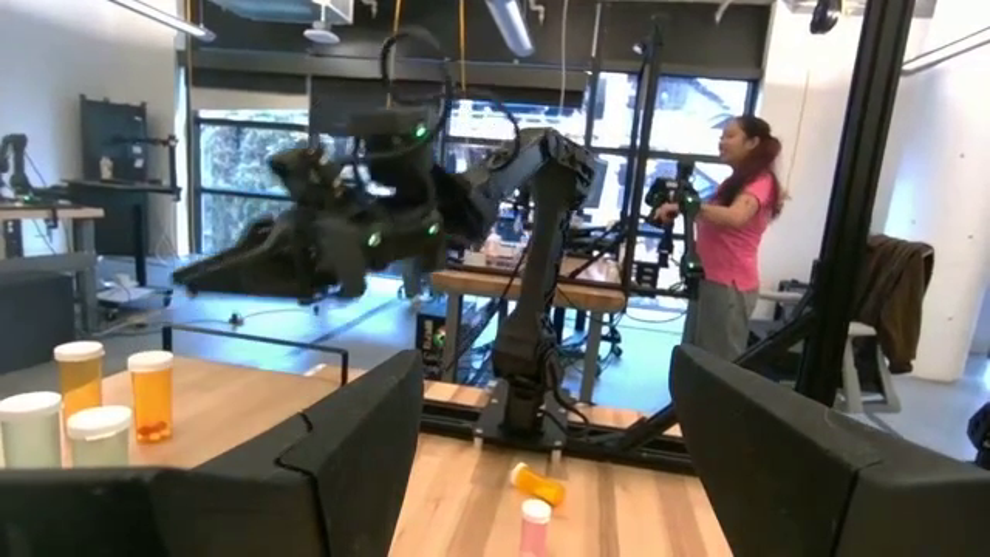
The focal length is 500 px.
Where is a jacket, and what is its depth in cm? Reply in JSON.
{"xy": [894, 273], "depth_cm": 216.1}
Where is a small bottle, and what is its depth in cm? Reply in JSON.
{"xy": [537, 486], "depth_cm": 59.0}
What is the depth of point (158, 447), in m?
0.349
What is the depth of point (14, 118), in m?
3.379
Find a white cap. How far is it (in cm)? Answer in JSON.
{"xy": [98, 423], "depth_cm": 25.8}
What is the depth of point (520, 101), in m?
4.112
